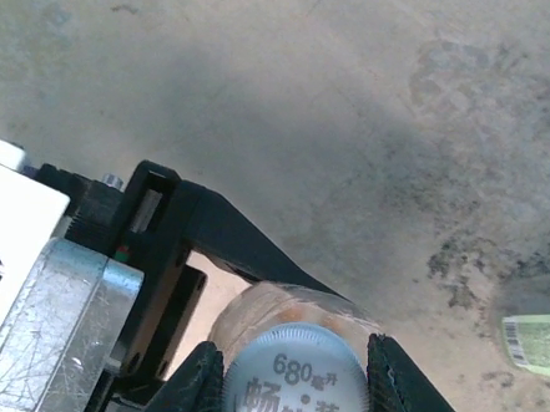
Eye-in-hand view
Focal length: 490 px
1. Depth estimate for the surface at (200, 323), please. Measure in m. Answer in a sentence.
The surface at (200, 323) sits about 0.349 m away.
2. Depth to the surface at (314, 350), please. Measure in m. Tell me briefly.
Approximately 0.094 m.
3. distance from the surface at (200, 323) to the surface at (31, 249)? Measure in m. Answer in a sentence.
It comes to 0.246 m.
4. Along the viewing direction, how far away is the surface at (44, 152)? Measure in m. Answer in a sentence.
It's roughly 0.388 m from the lens.
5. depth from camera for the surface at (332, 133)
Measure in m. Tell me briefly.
Estimated at 0.379 m.
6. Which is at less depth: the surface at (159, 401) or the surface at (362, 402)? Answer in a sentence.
Pretty sure it's the surface at (159, 401).
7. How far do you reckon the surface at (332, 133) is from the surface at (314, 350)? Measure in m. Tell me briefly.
Roughly 0.299 m.
